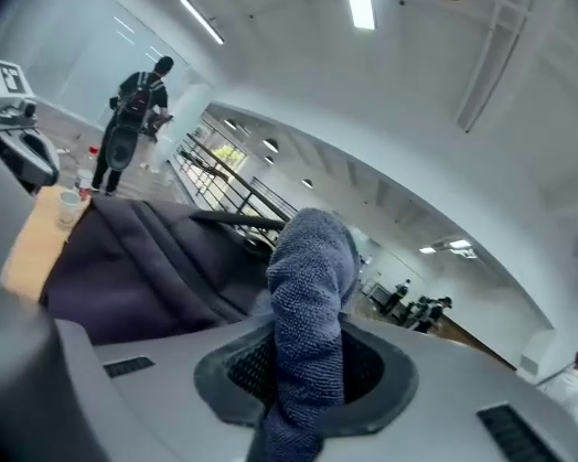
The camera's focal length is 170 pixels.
Can you estimate how far point (362, 147) is from point (365, 165)?
(1) 14 cm
(2) 27 cm
(3) 7 cm
(4) 4 cm
Answer: (2) 27 cm
Can you estimate how far point (327, 83) is from point (330, 88)?
(1) 62 cm
(2) 10 cm
(3) 18 cm
(4) 33 cm
Answer: (3) 18 cm
Can you estimate how far point (441, 190) is from point (416, 178)?
(1) 19 cm
(2) 34 cm
Answer: (2) 34 cm
What distance is point (327, 83) from the camera at?
(1) 230 cm
(2) 489 cm
Answer: (1) 230 cm
